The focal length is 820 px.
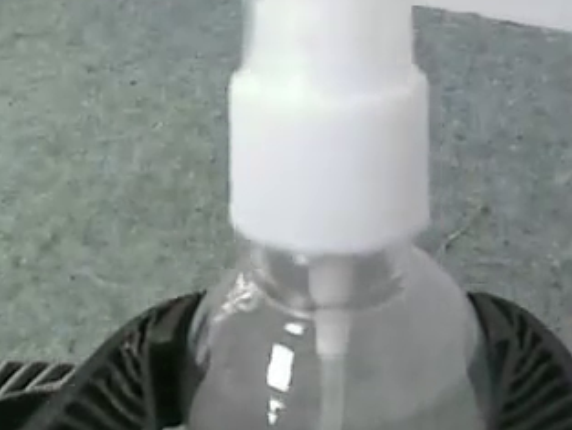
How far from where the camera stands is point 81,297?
1.445ft

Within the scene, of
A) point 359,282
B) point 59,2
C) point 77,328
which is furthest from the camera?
point 59,2

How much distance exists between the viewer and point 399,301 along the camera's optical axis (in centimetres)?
11.0

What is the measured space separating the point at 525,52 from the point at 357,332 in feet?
1.506

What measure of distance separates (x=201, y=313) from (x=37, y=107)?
0.466 m

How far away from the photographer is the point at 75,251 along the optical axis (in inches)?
18.15

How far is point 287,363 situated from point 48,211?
1.304 feet

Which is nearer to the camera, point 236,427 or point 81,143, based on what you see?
point 236,427

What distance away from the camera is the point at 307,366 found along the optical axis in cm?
10.9

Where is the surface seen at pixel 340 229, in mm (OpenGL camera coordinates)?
(7, -2, -98)

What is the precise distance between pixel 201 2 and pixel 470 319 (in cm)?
52.2

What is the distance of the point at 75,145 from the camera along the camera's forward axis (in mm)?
514

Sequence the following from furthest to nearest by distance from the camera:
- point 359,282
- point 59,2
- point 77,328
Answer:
point 59,2, point 77,328, point 359,282

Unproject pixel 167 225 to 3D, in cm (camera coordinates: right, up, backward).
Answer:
(-6.4, -0.6, -45.7)

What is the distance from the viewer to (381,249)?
0.332 ft

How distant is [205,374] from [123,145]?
40.4 centimetres

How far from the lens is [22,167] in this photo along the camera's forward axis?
0.512m

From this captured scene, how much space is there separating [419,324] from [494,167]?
0.373 meters

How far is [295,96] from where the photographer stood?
0.094 meters

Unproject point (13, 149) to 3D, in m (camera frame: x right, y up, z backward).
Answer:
(-0.165, 0.041, -0.523)

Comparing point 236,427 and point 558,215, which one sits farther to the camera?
point 558,215

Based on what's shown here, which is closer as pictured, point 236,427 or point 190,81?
point 236,427

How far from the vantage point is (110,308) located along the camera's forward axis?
1.418 ft
